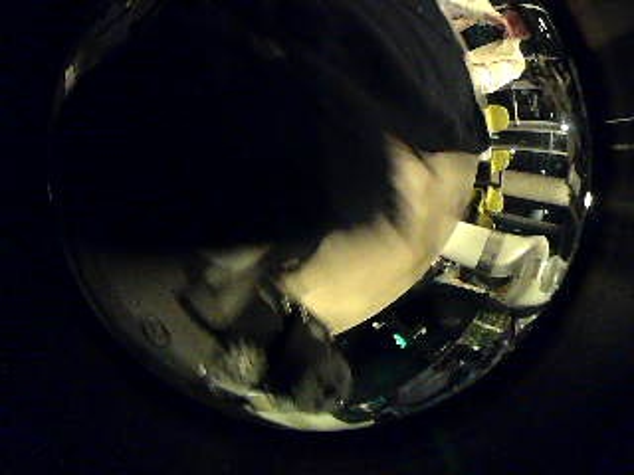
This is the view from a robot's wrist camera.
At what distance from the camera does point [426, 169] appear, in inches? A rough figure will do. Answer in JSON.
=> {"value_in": 5}
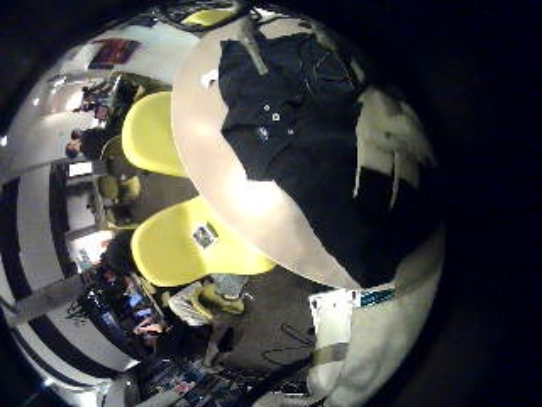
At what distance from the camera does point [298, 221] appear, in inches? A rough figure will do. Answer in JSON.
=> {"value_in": 7}
